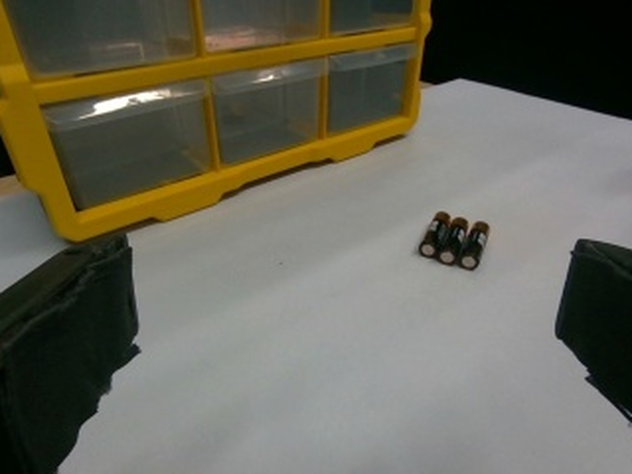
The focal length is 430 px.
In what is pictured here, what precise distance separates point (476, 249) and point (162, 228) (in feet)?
0.803

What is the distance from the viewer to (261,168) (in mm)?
400

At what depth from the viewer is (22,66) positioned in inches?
9.90

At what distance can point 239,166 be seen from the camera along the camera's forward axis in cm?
38.9

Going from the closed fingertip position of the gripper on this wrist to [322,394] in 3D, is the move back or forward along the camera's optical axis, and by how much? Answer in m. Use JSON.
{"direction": "forward", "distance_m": 0.111}

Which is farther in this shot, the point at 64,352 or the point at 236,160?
the point at 236,160

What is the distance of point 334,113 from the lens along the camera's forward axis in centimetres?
43.5

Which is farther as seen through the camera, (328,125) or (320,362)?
(328,125)

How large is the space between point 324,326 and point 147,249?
0.154 metres

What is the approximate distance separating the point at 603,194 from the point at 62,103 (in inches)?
17.95

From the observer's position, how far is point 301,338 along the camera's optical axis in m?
0.255

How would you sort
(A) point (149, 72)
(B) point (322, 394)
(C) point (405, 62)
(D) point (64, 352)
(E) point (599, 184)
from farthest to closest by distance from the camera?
1. (C) point (405, 62)
2. (E) point (599, 184)
3. (A) point (149, 72)
4. (B) point (322, 394)
5. (D) point (64, 352)

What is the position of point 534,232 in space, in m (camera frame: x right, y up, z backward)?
(0.177, 0.004, -0.352)

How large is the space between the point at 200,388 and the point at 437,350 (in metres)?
0.135

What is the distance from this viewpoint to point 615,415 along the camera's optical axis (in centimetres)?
21.9

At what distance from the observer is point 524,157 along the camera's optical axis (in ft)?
1.542

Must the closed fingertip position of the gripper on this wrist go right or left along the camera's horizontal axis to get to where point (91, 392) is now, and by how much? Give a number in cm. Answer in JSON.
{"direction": "left", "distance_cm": 4.6}

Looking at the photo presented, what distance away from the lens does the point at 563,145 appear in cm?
49.7

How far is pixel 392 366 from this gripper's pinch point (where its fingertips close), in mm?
147

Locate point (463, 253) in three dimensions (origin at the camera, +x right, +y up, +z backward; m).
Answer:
(0.105, -0.012, -0.309)

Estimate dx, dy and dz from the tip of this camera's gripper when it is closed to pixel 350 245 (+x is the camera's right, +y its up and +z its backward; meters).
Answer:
(0.020, 0.001, -0.219)

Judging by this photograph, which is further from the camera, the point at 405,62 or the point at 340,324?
the point at 405,62

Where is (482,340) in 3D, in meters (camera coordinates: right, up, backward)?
(0.100, -0.062, -0.257)

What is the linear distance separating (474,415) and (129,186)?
0.287m

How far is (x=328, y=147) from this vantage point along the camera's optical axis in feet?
1.429

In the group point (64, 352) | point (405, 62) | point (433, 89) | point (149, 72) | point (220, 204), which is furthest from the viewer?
point (433, 89)

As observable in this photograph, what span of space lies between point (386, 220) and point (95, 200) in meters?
0.231
